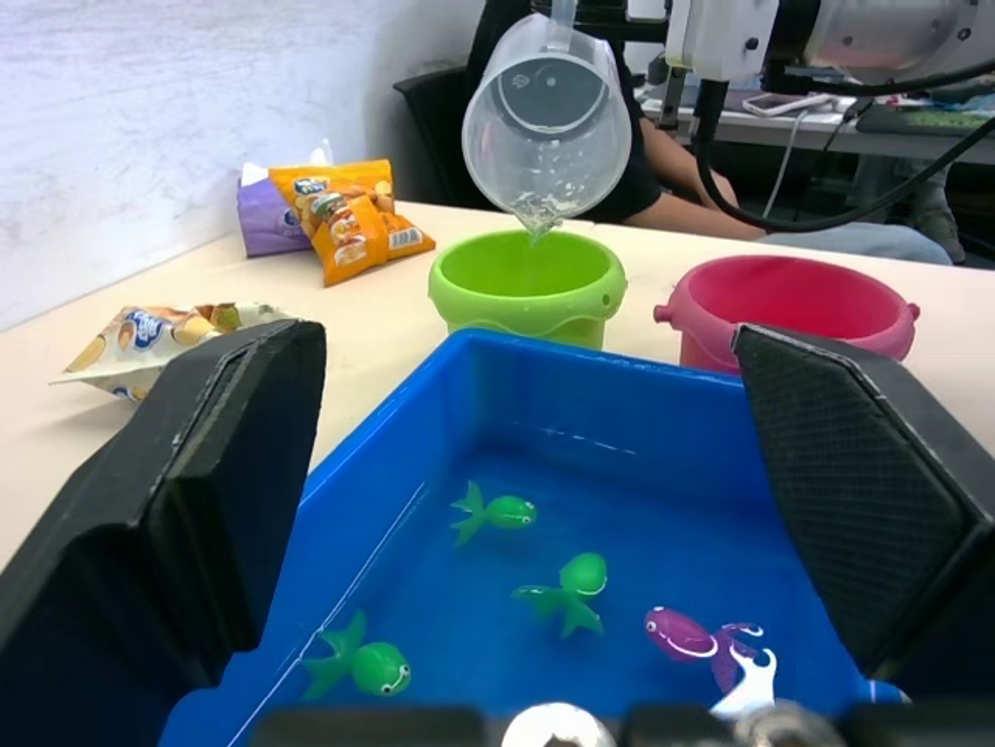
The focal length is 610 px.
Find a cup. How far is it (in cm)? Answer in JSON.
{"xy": [546, 112], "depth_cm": 37.1}
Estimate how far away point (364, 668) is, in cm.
21.4
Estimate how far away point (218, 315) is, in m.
0.381
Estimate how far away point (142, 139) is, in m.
0.617
